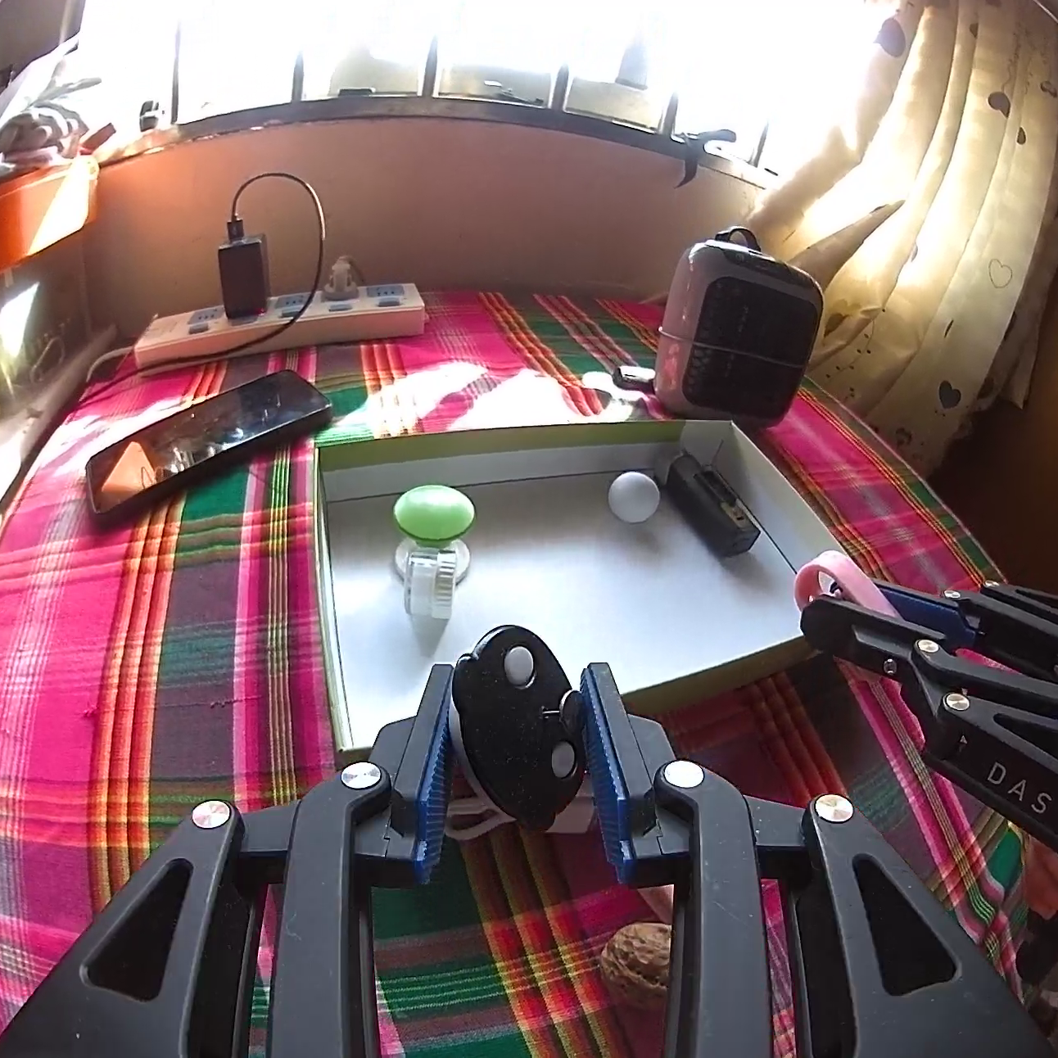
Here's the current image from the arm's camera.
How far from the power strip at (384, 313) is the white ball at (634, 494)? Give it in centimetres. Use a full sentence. Measured in 3D, the distance from the white ball at (634, 494) to the power strip at (384, 313) is 26.2 cm.
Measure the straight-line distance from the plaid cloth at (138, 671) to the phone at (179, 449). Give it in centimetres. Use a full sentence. distance from the plaid cloth at (138, 671) to the phone at (179, 449) is roughly 13.8 cm
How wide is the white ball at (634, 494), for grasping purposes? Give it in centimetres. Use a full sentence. Width-wise, the white ball at (634, 494) comes in at 2.6 cm.
